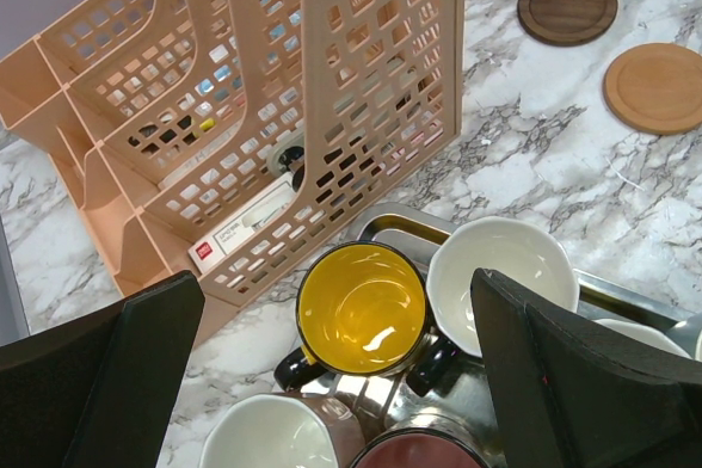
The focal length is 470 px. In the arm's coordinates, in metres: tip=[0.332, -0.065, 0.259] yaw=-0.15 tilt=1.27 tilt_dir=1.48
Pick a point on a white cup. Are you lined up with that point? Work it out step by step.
White cup: pixel (277, 448)
Going straight down, the gripper lands at: (404, 357)
Error right in the image ≈ -0.089 m
Error up in the image ≈ -0.061 m
Image right, in the arm's axes = (cos(yaw), sin(yaw)) = (cos(-0.15), sin(-0.15)) = (0.989, -0.149)
Image up, in the arm's axes = (-sin(yaw), cos(yaw)) = (0.149, 0.989)
Move = error right · image right + error up · image up = -0.089 · (0.989, -0.149) + (-0.061) · (0.149, 0.989) = (-0.097, -0.047) m
Goal = tip + move = (0.332, -0.065) + (-0.097, -0.047) = (0.235, -0.112) m
Length of the move = √((-0.097)² + (-0.047)²) = 0.108 m
Lined up (within 0.02 m)? 0.108 ≥ 0.02, so no
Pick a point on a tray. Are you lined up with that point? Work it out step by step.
Tray: pixel (381, 401)
Going straight down, the gripper lands at: (404, 357)
Error right in the image ≈ -0.022 m
Error up in the image ≈ -0.031 m
Image right, in the arm's axes = (cos(yaw), sin(yaw)) = (cos(-0.15), sin(-0.15)) = (0.989, -0.149)
Image up, in the arm's axes = (-sin(yaw), cos(yaw)) = (0.149, 0.989)
Move = error right · image right + error up · image up = -0.022 · (0.989, -0.149) + (-0.031) · (0.149, 0.989) = (-0.026, -0.027) m
Goal = tip + move = (0.332, -0.065) + (-0.026, -0.027) = (0.306, -0.092) m
Length of the move = √((-0.026)² + (-0.027)²) = 0.037 m
Lined up (within 0.02 m)? 0.037 ≥ 0.02, so no
